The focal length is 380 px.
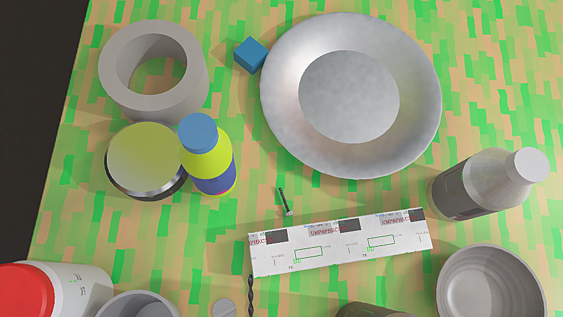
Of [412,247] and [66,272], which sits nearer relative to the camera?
[66,272]

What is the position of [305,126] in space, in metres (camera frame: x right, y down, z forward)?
(0.028, -0.037, 0.448)

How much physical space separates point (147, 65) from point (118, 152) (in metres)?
0.128

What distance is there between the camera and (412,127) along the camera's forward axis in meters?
0.453

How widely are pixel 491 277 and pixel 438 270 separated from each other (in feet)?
0.188

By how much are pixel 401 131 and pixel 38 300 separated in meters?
0.387

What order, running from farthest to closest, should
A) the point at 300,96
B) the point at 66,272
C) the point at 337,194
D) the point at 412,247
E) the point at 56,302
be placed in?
the point at 300,96 → the point at 337,194 → the point at 412,247 → the point at 66,272 → the point at 56,302

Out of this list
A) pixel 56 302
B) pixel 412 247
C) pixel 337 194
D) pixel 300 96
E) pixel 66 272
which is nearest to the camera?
pixel 56 302

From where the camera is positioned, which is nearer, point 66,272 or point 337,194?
point 66,272

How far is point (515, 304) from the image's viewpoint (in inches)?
15.79

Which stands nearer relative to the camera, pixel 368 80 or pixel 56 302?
pixel 56 302

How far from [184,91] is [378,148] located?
0.228m

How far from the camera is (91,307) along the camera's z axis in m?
0.331

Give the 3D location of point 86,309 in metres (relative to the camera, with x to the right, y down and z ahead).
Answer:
(-0.165, 0.128, 0.322)

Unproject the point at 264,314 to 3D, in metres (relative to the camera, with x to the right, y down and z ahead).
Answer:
(-0.018, 0.160, 0.392)

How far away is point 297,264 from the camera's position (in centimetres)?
37.7

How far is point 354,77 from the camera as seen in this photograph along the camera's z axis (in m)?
0.476

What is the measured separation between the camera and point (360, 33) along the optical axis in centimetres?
48.6

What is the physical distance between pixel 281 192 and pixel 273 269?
0.087 m

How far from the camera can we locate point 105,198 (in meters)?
0.415

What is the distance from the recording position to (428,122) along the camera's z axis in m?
0.451

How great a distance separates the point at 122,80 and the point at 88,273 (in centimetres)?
20.9

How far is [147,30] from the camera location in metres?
0.425
